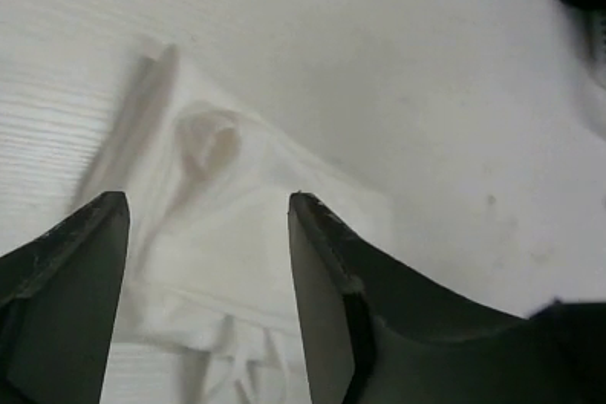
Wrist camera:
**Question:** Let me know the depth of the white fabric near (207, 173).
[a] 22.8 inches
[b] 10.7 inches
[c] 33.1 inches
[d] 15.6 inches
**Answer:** [b] 10.7 inches

